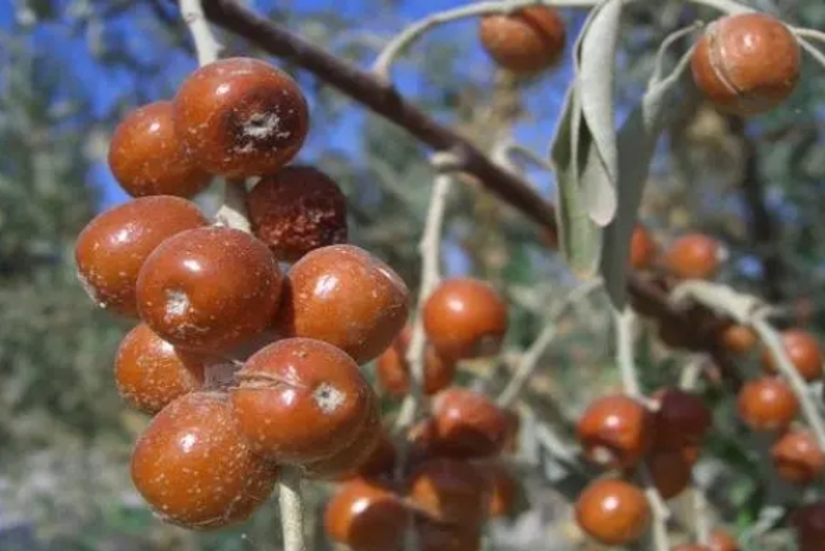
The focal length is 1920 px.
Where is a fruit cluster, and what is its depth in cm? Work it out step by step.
Pixel: (238, 300)
Endpoints: (213, 63), (259, 504)
Size in pixels = sqrt((259 - 213)**2 + (504 - 63)**2) = 443 px
Actual size ~ 4.3 cm
Depth = focal length * actual size / size in pixels = 1920 * 4.3 / 443 = 18.6 cm
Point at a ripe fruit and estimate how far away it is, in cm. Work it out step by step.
Pixel: (209, 289)
Endpoints: (138, 299), (281, 278)
Size in pixels = sqrt((281 - 138)**2 + (299 - 278)**2) = 145 px
Actual size ~ 1.4 cm
Depth = focal length * actual size / size in pixels = 1920 * 1.4 / 145 = 18.5 cm
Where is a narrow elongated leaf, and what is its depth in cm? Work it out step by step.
Pixel: (639, 171)
Endpoints: (611, 301), (689, 52)
Size in pixels = sqrt((689 - 611)**2 + (301 - 52)**2) = 261 px
Actual size ~ 3.3 cm
Depth = focal length * actual size / size in pixels = 1920 * 3.3 / 261 = 24.3 cm
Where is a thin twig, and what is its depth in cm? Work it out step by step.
Pixel: (542, 343)
Endpoints: (499, 404), (597, 279)
Size in pixels = sqrt((597 - 499)**2 + (404 - 279)**2) = 159 px
Actual size ~ 2.4 cm
Depth = focal length * actual size / size in pixels = 1920 * 2.4 / 159 = 29.0 cm
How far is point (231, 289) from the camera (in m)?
0.18
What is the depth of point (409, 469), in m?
0.24
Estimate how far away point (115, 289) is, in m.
0.19
